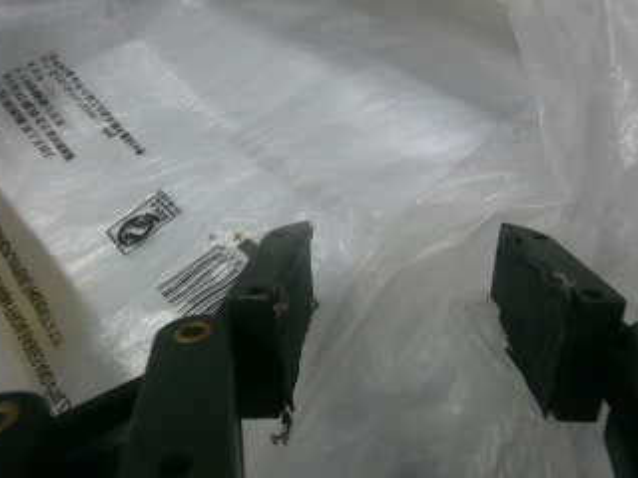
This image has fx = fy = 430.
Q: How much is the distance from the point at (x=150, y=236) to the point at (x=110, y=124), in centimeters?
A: about 6.2 cm
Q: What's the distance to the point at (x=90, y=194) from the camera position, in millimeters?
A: about 164 mm
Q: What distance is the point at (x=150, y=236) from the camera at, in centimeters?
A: about 15.1 cm
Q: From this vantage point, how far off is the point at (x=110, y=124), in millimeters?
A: about 183 mm
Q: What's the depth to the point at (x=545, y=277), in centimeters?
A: about 7.5 cm
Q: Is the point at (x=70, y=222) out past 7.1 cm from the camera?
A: yes
